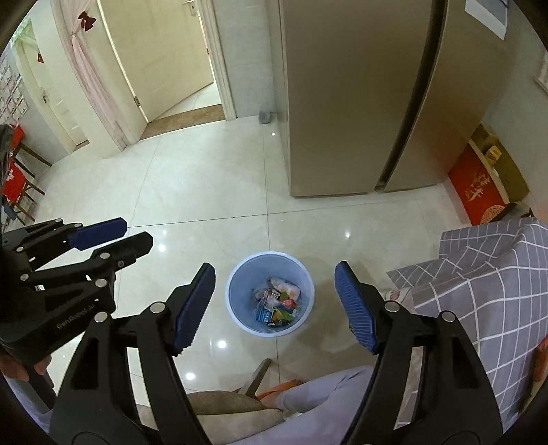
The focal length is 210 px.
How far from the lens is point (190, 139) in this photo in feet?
4.25

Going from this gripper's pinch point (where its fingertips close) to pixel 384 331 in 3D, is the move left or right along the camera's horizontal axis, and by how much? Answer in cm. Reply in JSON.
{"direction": "right", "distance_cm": 4.0}

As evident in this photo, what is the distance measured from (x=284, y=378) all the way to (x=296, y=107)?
0.92 m

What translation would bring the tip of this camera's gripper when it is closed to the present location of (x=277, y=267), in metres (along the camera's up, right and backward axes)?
(-0.149, 0.004, -0.543)

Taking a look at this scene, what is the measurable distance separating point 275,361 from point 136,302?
2.233ft

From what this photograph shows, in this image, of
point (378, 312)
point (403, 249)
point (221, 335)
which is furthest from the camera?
point (403, 249)

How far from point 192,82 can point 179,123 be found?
0.55m

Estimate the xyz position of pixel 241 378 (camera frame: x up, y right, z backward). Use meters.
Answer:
(-0.633, -0.127, -0.601)

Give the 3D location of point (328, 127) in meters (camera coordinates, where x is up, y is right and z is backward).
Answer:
(0.269, 0.172, -0.630)

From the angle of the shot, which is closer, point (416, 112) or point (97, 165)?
point (416, 112)

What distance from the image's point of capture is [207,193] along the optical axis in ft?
3.44

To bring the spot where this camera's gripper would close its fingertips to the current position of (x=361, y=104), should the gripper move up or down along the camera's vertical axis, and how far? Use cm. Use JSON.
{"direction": "up", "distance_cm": 36.2}

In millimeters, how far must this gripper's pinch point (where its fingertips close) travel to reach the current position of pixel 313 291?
442

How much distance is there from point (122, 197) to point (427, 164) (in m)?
1.74

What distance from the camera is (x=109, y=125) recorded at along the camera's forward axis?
1.11 m

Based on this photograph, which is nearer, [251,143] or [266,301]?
[266,301]

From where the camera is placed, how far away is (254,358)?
646mm

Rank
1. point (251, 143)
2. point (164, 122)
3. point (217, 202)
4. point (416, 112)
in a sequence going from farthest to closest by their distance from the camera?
1. point (164, 122)
2. point (251, 143)
3. point (217, 202)
4. point (416, 112)

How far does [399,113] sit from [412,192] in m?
0.56

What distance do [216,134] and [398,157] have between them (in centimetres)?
108.9

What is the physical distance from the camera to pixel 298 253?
857 mm

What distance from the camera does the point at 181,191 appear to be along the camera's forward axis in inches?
42.05

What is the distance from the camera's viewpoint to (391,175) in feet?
2.78

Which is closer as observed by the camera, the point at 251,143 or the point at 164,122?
the point at 251,143

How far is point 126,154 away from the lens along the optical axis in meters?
1.32

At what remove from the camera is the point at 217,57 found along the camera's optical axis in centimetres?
96.4

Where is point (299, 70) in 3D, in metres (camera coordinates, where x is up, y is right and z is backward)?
(0.365, 0.063, -0.460)
